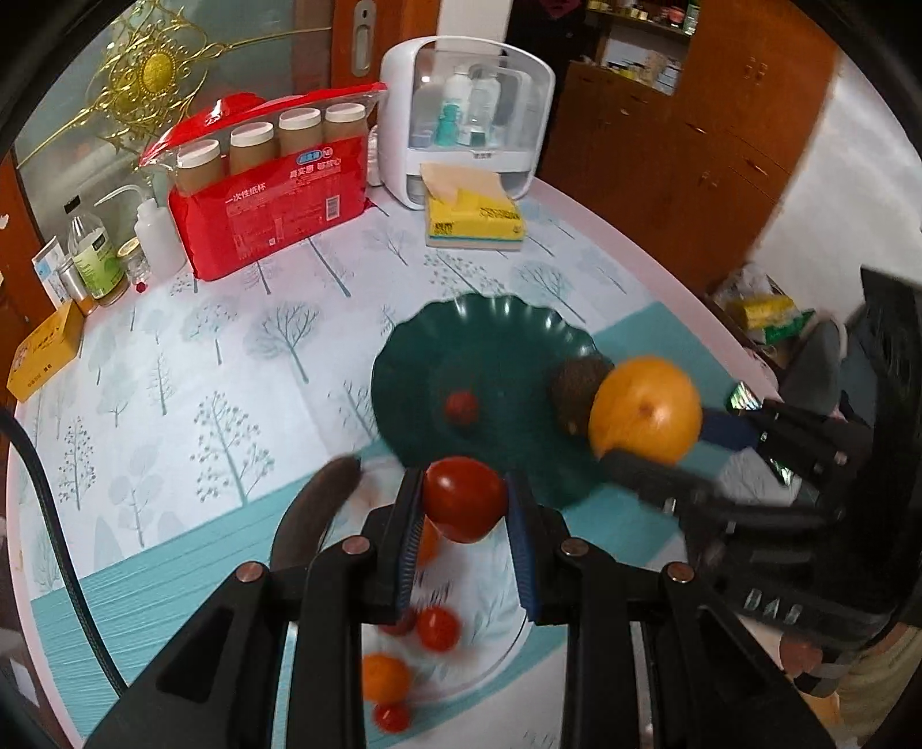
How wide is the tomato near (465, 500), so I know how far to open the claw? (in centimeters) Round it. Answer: Approximately 3 cm.
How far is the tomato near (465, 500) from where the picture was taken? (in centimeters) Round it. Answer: Roughly 11 cm.
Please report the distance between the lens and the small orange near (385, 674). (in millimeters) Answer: About 171 mm from the camera.
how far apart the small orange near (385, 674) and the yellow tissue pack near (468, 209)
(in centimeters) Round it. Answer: Somewhere around 51 cm.
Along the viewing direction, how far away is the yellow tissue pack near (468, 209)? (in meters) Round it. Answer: It's about 0.43 m away.
